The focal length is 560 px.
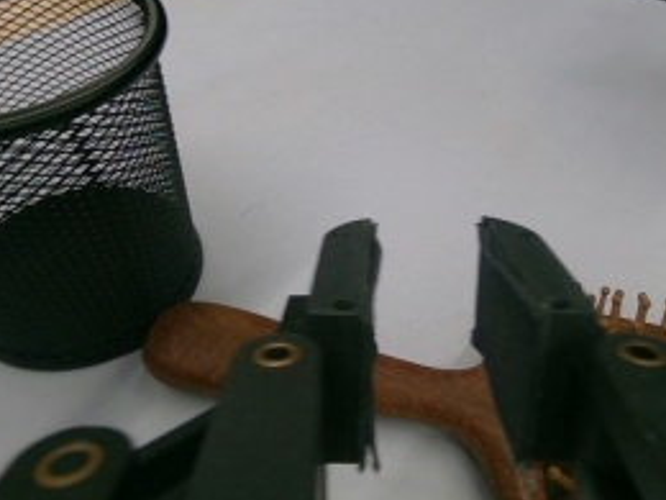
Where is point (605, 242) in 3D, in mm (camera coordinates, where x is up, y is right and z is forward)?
(3, 117, 230)

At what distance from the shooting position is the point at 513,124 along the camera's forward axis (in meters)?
0.285

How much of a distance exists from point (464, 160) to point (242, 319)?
5.48 inches

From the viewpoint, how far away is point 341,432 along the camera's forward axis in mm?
78

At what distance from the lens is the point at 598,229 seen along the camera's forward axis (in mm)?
235

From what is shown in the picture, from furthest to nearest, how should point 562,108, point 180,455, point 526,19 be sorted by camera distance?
point 526,19 → point 562,108 → point 180,455

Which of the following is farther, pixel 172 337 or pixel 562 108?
pixel 562 108

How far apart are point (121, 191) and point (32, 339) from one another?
6.2 cm

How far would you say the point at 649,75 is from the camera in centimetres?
32.1

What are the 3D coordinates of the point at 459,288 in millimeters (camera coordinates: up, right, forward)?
(-15, 49, 213)

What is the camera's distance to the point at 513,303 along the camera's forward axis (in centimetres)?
8.2

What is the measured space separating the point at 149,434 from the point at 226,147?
140mm

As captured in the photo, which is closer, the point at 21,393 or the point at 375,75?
the point at 21,393

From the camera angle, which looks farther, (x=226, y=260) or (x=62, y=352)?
(x=226, y=260)

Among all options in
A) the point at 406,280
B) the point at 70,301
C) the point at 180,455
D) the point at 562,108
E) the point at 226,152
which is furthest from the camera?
the point at 562,108

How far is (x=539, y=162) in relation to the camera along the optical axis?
0.867 feet

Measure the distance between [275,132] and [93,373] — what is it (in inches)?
5.54

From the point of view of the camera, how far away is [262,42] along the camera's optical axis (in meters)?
0.333

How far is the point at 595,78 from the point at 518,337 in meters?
0.294

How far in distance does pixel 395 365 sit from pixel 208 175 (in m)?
0.128

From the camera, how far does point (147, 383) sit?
0.185 metres

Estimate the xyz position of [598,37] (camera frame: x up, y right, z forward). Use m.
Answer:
(0.141, 0.176, 0.352)

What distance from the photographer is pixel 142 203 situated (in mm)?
164
